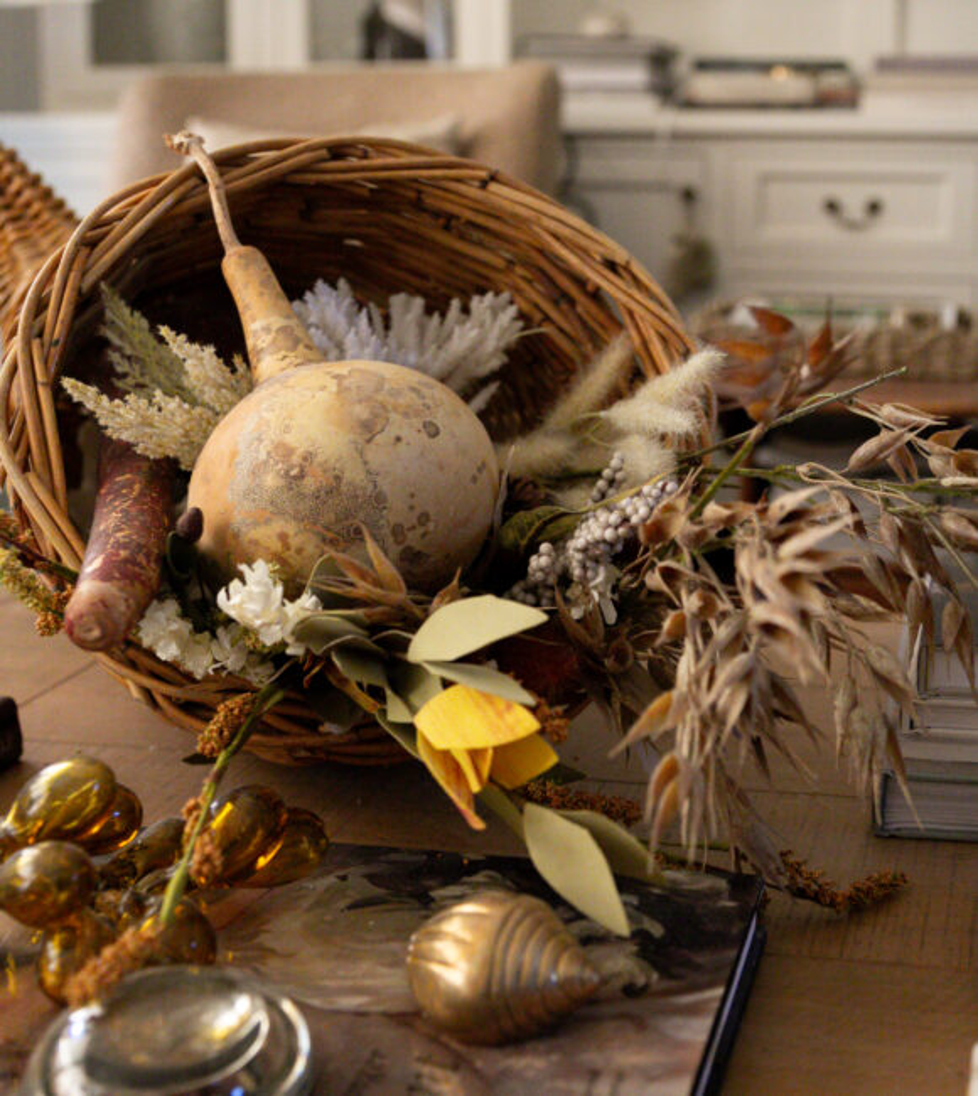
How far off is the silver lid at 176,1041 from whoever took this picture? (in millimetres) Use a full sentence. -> The range from the camera to the silver lid at 176,1041 is 755 millimetres.
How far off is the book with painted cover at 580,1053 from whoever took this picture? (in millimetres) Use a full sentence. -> The range from the camera to the book with painted cover at 580,1053 is 834 millimetres.
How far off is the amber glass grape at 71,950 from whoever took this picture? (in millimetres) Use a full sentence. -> The range from the camera to the amber glass grape at 71,950 is 877 millimetres.
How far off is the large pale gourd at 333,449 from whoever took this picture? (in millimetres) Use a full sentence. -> The range from the camera to the large pale gourd at 333,449 is 1077 millimetres.
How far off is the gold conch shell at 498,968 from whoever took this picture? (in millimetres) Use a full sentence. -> The range from the camera to the gold conch shell at 498,968 is 832 millimetres.
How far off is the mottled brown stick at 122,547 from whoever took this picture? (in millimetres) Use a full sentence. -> The range from the camera to the mottled brown stick at 122,547 is 1042 millimetres.
